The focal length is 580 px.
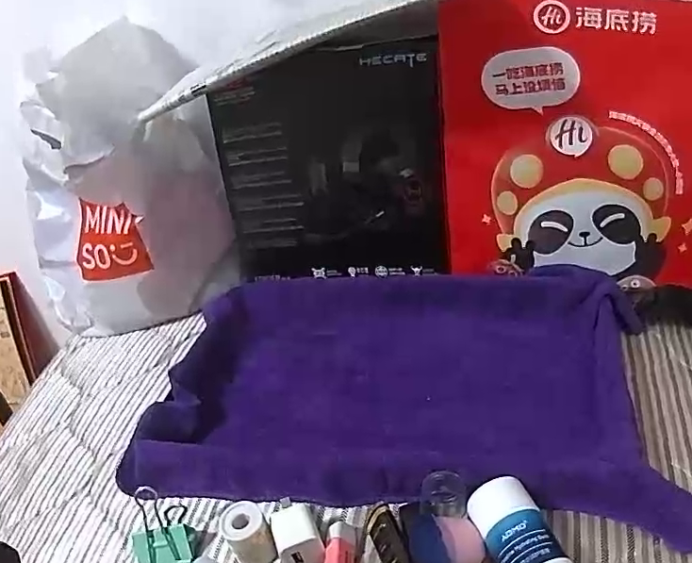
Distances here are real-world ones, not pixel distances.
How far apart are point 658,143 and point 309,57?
0.949 feet

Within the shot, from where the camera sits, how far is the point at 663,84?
0.381 m

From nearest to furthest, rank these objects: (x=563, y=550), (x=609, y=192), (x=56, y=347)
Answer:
(x=563, y=550)
(x=609, y=192)
(x=56, y=347)

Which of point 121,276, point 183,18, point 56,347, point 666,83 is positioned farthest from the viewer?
point 56,347

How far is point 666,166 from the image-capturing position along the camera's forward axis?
40.5cm

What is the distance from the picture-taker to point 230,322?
0.513 metres

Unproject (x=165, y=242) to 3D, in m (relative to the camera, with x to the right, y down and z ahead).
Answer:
(-0.172, -0.043, 0.532)

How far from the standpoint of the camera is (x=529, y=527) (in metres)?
0.261

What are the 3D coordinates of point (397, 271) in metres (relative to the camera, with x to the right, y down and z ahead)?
(0.048, -0.010, 0.550)

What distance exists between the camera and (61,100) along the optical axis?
42.4 cm

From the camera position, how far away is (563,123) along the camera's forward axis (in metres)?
0.424

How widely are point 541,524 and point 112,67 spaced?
1.716 ft

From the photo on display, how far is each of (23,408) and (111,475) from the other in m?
0.196

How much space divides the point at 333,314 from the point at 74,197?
289 millimetres

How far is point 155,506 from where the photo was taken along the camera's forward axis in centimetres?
37.7

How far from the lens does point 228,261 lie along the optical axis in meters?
0.604

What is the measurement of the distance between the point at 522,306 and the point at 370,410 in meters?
0.157

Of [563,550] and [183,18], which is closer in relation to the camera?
[563,550]

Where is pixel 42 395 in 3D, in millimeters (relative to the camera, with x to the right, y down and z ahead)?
(-324, 94, 543)

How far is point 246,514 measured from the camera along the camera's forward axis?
1.048ft

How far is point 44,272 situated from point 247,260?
249 mm

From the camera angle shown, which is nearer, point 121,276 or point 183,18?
point 121,276

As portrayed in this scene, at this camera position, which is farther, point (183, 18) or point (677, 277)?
point (183, 18)
